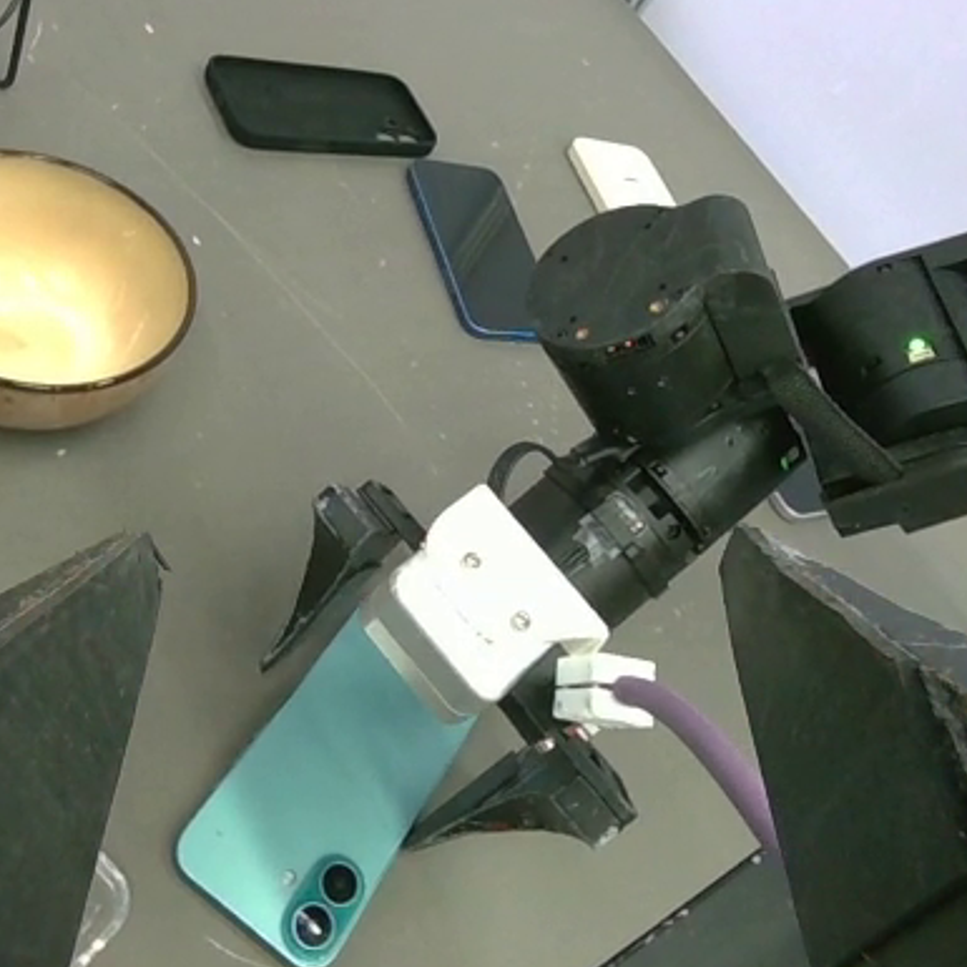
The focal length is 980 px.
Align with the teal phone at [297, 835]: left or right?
left
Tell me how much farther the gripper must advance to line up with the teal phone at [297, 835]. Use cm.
~3.8cm
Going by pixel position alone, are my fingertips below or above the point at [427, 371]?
below
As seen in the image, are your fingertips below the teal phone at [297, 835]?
no
